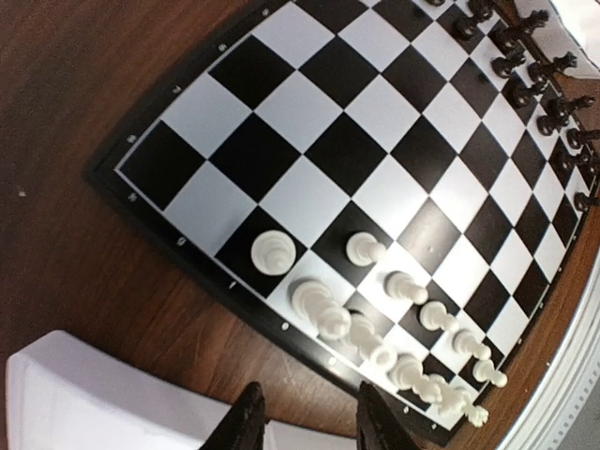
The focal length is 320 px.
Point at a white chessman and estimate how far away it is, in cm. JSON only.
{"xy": [313, 304], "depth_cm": 14.1}
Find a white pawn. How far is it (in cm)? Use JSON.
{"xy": [363, 248], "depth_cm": 14.3}
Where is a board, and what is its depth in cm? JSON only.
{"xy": [328, 121], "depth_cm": 14.7}
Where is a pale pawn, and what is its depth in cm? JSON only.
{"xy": [400, 286], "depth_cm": 15.0}
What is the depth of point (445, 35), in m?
0.159
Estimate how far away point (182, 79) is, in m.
0.133
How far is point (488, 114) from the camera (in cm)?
16.6
